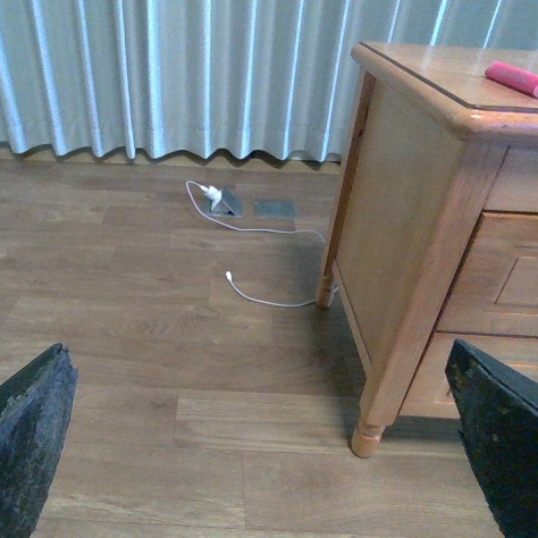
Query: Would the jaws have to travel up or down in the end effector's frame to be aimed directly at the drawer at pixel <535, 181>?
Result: down
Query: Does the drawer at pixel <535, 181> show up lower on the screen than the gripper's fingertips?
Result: no
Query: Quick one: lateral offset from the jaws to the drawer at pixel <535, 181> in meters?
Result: 0.29 m right
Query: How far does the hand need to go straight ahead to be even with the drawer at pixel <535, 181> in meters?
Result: 0.32 m
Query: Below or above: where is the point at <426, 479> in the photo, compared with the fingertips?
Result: below
